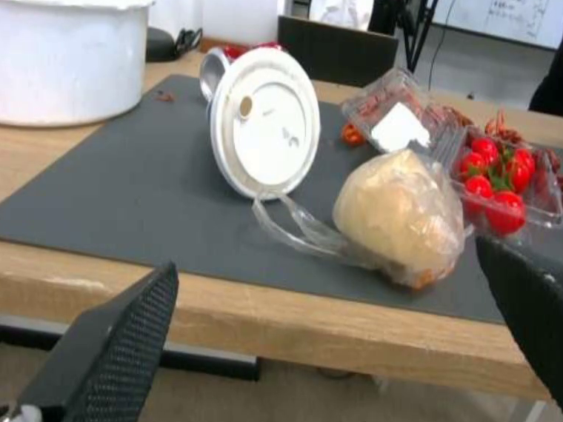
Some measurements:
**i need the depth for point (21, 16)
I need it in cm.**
30.4 centimeters.

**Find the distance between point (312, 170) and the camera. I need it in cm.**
36.3 centimeters.

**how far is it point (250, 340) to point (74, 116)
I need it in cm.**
About 27.2 centimeters apart.

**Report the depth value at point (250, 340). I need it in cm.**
It's about 20.4 centimeters away.

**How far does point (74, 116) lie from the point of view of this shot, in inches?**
14.2 inches or so.

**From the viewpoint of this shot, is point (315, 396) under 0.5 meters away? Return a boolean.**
False

